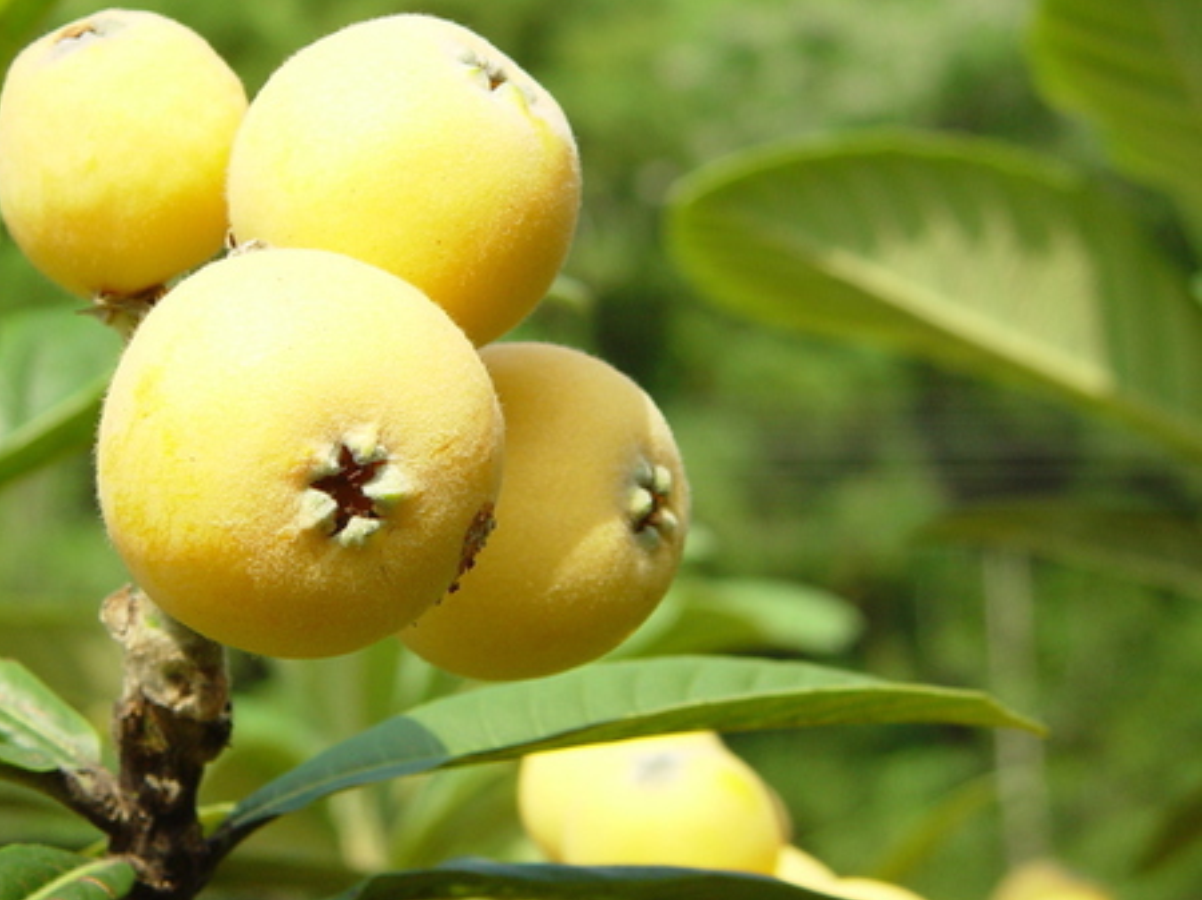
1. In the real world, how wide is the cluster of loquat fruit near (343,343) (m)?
roughly 0.080 m
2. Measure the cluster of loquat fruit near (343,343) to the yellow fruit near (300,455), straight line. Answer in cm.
roughly 1.1 cm
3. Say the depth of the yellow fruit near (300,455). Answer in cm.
roughly 21.9 cm
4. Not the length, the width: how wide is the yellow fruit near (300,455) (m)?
roughly 0.036 m
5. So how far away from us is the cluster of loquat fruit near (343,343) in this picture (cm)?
roughly 22.1 cm
